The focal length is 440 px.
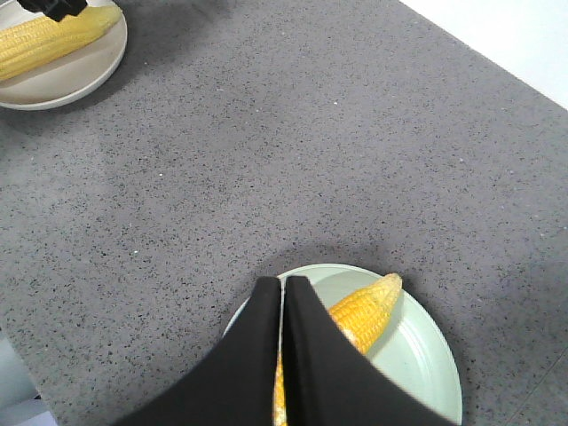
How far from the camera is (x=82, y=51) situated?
1.776 ft

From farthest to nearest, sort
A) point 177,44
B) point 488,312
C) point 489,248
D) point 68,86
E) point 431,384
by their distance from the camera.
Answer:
point 177,44, point 68,86, point 489,248, point 488,312, point 431,384

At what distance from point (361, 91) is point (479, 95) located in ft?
0.45

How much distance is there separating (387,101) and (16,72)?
43.1 cm

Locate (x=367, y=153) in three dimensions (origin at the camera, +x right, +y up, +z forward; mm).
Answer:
(93, 53, 483)

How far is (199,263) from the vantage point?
42.7cm

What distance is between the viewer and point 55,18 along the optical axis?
41.6cm

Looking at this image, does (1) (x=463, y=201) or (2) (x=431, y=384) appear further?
(1) (x=463, y=201)

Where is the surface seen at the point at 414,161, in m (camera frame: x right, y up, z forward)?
(0.142, 0.042, 0.477)

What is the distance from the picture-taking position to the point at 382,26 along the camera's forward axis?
22.42 inches

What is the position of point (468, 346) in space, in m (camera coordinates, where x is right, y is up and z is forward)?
(0.163, -0.128, 0.391)

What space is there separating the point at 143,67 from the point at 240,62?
0.12 m

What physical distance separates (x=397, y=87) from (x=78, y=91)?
36.3 cm

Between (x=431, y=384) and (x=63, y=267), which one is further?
(x=63, y=267)

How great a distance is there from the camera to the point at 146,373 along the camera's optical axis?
383 mm

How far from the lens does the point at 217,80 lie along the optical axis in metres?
0.53

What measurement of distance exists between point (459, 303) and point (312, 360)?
37.1 cm

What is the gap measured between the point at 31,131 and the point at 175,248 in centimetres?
22.4

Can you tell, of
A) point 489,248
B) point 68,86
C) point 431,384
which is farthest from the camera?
point 68,86

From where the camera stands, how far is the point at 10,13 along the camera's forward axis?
551 mm

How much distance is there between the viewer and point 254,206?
17.86 inches

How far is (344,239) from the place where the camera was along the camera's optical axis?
43.7cm
